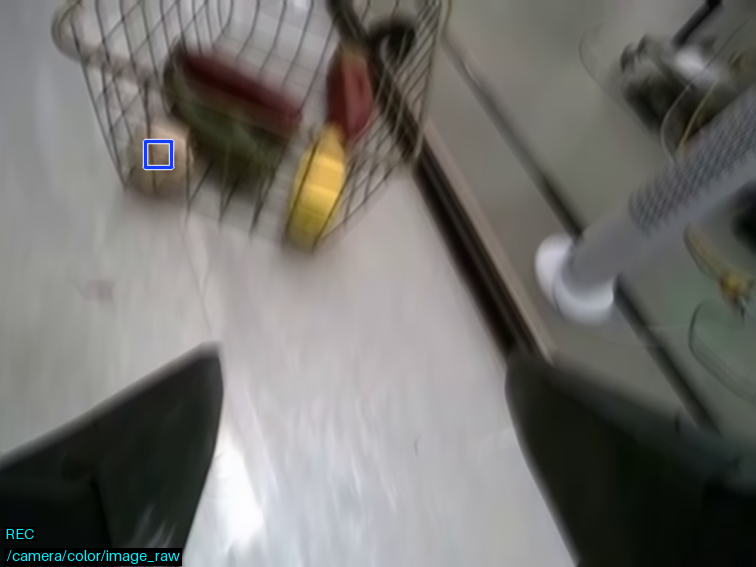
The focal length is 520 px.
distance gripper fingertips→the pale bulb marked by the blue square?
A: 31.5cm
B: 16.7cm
A: 31.5cm
